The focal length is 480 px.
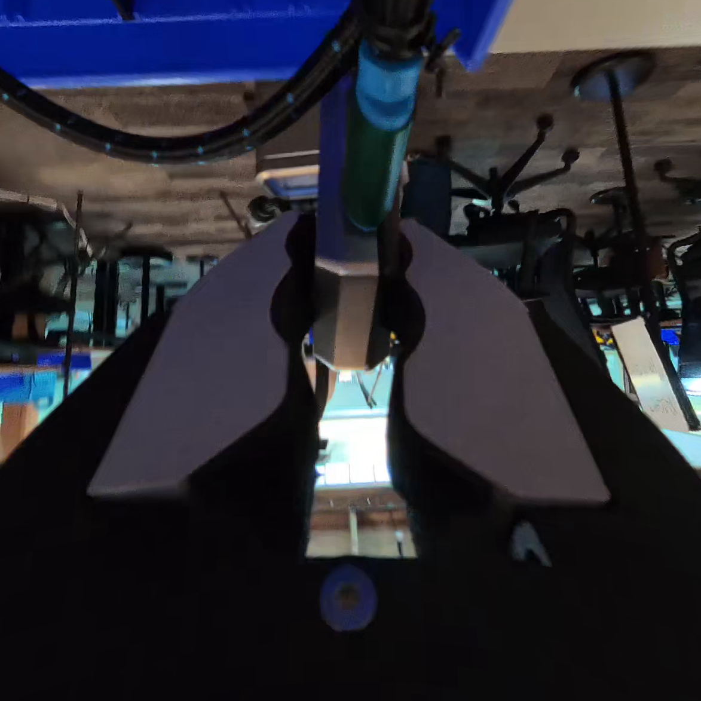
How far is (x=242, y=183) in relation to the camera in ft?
7.380

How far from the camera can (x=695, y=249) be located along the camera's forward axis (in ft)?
7.245

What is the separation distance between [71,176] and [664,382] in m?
2.410

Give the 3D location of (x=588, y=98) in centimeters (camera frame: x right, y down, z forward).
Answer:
(82.8, -88.1, 152.8)

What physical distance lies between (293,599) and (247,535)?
10mm

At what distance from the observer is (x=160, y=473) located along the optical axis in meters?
0.069

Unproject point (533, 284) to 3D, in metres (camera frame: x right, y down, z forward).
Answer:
(0.728, -0.280, 1.879)

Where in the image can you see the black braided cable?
[152,141]

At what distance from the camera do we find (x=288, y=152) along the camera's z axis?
1.199 metres

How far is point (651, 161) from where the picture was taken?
217.2 cm

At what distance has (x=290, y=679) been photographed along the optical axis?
0.164 ft

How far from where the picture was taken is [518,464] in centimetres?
7.0

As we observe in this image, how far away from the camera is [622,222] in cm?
297.9

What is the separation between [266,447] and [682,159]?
2.796 m

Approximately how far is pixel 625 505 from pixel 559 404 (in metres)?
0.016
